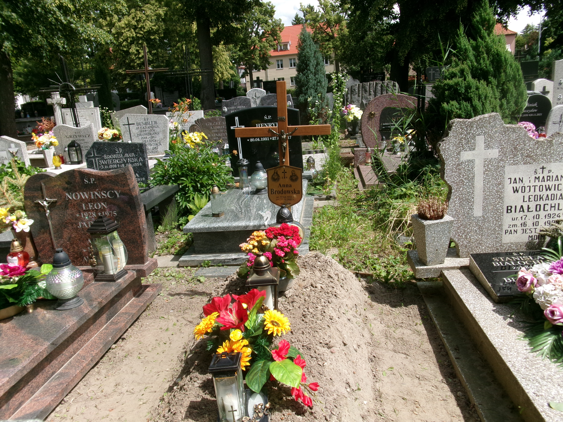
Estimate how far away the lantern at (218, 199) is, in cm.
397.3
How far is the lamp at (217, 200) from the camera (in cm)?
397.3
